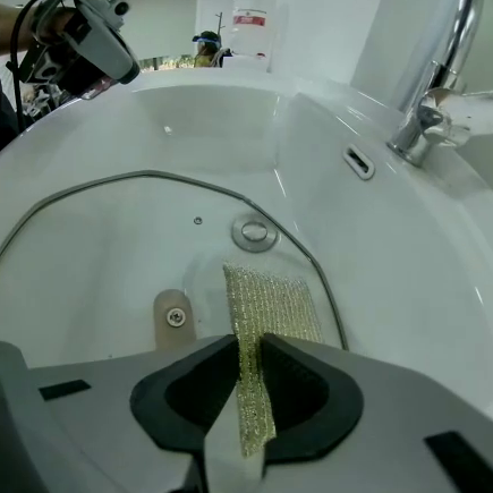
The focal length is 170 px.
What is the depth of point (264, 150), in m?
0.332
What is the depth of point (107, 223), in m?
0.209
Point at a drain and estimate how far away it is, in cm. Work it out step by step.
Location: (252, 231)
Edges: (231, 233), (278, 233)
Apparent span = 278 - 231 = 47 px
Real span ≈ 6.4 cm
Distance = focal length · real span / apparent span = 170 · 6.4 / 47 = 23.1 cm
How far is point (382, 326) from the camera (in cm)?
11.9
